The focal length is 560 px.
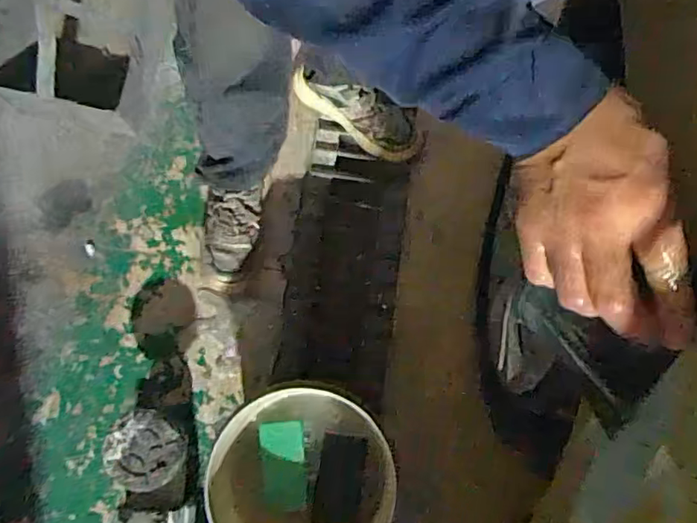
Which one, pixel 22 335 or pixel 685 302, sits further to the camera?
pixel 22 335

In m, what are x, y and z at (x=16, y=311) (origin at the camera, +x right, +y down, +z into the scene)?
(-0.684, 0.102, 1.161)

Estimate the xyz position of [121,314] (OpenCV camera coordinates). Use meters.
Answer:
(-0.459, 0.106, 1.136)

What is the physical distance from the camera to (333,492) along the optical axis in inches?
33.93

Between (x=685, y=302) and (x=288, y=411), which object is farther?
(x=288, y=411)

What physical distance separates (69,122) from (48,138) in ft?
0.185

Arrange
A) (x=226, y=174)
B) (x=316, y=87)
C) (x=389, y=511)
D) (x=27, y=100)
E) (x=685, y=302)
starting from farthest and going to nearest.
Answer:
1. (x=27, y=100)
2. (x=316, y=87)
3. (x=226, y=174)
4. (x=389, y=511)
5. (x=685, y=302)

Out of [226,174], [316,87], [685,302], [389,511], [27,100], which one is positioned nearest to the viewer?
[685,302]

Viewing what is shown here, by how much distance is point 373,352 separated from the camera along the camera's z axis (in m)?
1.125

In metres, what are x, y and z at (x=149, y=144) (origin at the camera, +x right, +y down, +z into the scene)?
(-0.433, -0.253, 1.223)

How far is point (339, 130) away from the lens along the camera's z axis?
121.6 centimetres

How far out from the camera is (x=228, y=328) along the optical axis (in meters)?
1.092

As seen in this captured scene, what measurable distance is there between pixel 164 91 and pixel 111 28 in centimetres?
21.4

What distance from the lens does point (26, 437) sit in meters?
1.136

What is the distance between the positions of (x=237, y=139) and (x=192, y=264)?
32.8 centimetres

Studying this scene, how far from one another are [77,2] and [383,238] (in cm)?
85.7

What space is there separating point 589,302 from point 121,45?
4.134 ft

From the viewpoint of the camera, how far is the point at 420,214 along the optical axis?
1.180 meters

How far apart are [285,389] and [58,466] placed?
55.1 centimetres

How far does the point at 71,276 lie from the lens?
115.7cm

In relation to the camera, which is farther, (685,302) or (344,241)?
(344,241)

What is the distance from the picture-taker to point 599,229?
0.311 meters

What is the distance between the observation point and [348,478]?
87.1cm
